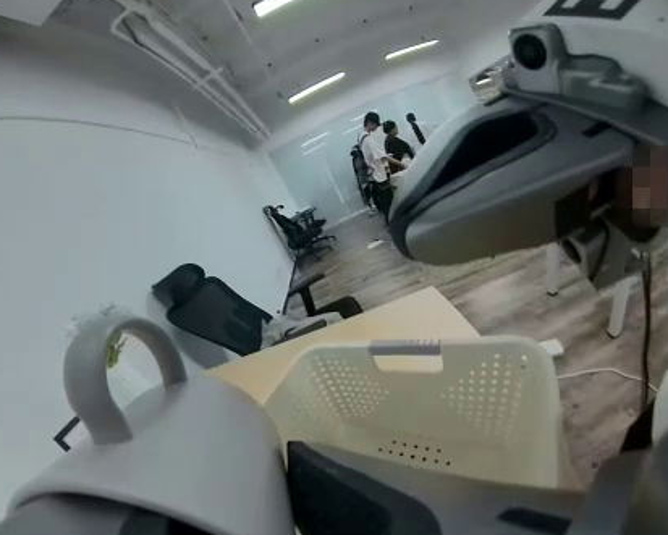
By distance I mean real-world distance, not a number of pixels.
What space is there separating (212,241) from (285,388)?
5.781 feet

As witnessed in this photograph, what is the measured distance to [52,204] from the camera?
1.909 feet

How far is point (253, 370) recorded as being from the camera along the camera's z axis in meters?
0.557

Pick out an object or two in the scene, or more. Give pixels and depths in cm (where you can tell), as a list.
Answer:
- cup [180,453]
- basket [440,398]: 24.7 cm

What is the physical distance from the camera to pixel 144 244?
102.5 cm

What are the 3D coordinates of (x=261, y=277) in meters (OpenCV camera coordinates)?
(-0.722, 0.083, 2.404)

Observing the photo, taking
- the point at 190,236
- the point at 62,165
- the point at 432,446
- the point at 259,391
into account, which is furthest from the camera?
the point at 190,236

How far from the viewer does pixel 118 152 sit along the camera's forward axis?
3.601ft

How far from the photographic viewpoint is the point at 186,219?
1.537 meters

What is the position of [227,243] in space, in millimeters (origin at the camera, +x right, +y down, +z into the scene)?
(-892, -237, 1988)

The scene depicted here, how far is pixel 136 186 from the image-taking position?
1.146m

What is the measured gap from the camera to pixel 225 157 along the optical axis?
304.2 centimetres

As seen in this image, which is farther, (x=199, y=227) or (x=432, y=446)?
(x=199, y=227)

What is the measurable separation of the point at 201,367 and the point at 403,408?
1.125m

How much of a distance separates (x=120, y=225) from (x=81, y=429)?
99.7 centimetres

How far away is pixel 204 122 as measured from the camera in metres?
2.813

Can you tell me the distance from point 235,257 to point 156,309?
1.147m

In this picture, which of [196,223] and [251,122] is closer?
[196,223]
